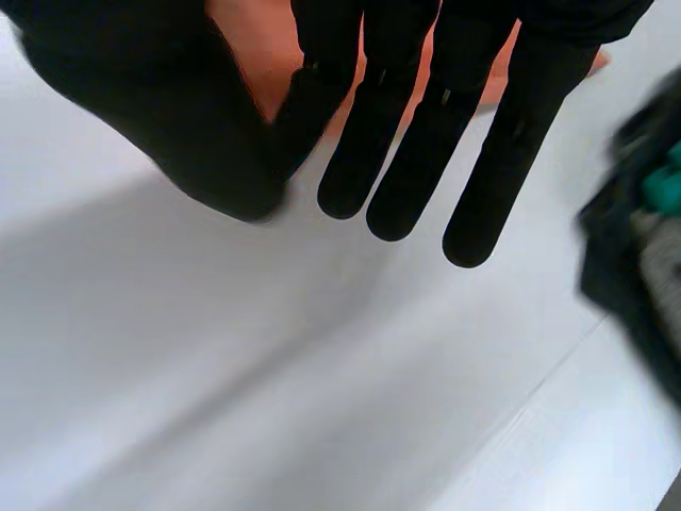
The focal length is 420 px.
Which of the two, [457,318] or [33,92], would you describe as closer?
[33,92]

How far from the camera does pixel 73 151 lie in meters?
0.21

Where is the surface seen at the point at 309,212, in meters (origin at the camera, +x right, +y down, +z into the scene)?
(-0.016, -0.023, 0.247)

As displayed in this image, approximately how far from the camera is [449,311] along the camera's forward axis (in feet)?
0.90

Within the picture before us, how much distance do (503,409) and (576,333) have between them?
7.9 centimetres

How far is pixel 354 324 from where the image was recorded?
10.06 inches

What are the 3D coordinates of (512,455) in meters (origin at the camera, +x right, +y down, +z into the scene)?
(0.122, 0.141, 0.289)

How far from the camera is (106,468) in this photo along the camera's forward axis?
21.5cm

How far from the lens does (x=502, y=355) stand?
28.7cm

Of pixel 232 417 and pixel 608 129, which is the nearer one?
pixel 232 417

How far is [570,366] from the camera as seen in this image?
304mm

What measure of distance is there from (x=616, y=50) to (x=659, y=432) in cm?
31.6

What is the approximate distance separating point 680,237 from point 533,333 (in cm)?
10.4

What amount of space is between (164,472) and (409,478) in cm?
14.7

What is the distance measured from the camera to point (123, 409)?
218 millimetres

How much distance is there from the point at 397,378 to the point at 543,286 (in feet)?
0.41

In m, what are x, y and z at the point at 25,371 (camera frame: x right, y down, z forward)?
(-0.155, 0.059, 0.206)

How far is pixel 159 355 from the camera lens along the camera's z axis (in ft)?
0.73

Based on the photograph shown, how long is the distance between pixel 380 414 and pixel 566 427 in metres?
0.15

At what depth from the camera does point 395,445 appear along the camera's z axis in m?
0.26
